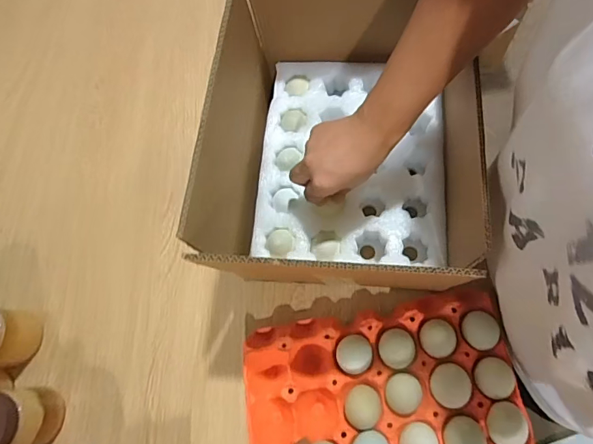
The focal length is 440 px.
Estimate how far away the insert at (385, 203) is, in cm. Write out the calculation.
Edge pixels: (350, 63), (350, 264)
Physical size ≈ 25.2 cm
Size in pixels = 264 − 63 = 201 px
Depth = focal length × physical size ÷ size in pixels = 440 × 25.2 ÷ 201 = 55.2 cm
